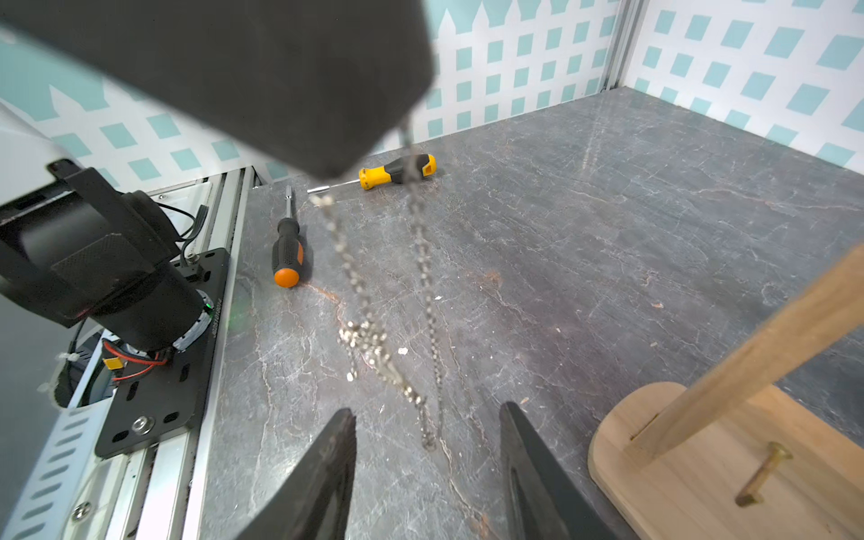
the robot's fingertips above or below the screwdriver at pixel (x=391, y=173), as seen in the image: below
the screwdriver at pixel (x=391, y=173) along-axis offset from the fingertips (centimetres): 36.8
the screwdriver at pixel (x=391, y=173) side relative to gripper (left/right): left
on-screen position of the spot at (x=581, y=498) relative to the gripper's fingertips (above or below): below
